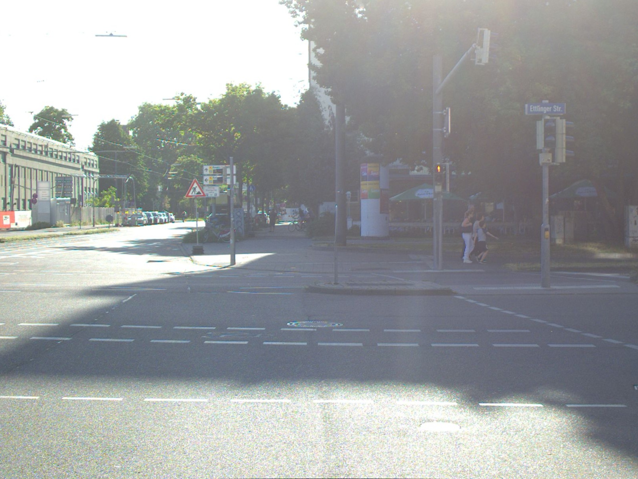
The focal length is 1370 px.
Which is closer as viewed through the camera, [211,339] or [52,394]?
[52,394]

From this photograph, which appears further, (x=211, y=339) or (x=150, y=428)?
(x=211, y=339)

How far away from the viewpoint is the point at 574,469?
8.68 meters

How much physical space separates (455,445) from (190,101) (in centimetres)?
7024

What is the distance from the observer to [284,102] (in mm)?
75772

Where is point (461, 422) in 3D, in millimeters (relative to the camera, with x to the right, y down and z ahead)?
(1102, 1409, 10595)

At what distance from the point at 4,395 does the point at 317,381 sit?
9.75 feet

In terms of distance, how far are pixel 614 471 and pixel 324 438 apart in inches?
79.8

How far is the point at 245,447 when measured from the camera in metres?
9.20

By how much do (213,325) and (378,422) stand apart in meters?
8.27

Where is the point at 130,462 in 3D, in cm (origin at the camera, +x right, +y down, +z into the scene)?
(-119, 140, 867)

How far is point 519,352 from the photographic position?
15821 millimetres

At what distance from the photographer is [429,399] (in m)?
11.8

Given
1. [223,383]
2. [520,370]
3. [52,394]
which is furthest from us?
[520,370]

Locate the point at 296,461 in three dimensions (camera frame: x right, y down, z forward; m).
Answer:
(-0.14, 1.40, 8.71)

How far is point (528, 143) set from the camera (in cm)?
4407

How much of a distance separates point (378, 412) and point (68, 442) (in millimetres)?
2688

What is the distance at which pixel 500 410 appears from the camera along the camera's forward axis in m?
11.3

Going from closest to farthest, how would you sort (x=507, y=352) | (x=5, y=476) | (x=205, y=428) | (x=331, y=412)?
(x=5, y=476), (x=205, y=428), (x=331, y=412), (x=507, y=352)

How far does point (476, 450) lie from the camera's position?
9322mm

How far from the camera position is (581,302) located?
2274 cm

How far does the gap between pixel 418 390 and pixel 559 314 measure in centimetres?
864

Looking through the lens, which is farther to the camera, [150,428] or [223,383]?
[223,383]
